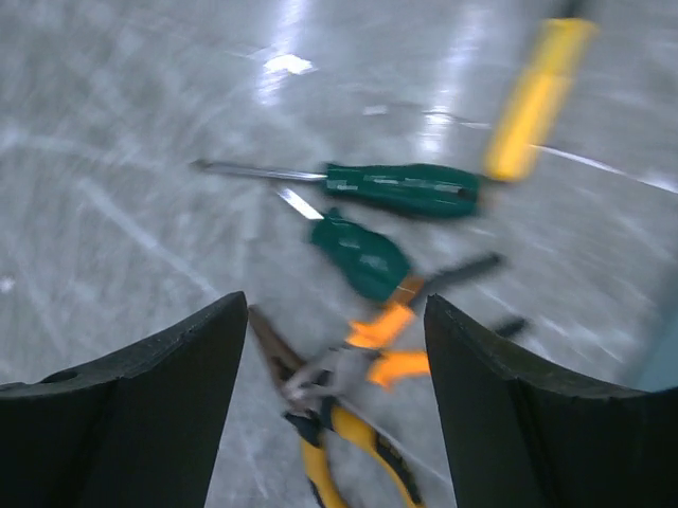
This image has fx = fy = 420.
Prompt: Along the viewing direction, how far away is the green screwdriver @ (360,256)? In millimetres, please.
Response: 211 mm.

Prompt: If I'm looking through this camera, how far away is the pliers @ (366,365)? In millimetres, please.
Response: 231 mm.

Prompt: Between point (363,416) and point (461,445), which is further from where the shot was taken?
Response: Point (363,416).

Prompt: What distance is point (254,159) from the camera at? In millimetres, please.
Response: 234 mm.

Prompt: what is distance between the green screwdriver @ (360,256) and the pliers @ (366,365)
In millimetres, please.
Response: 64 mm.

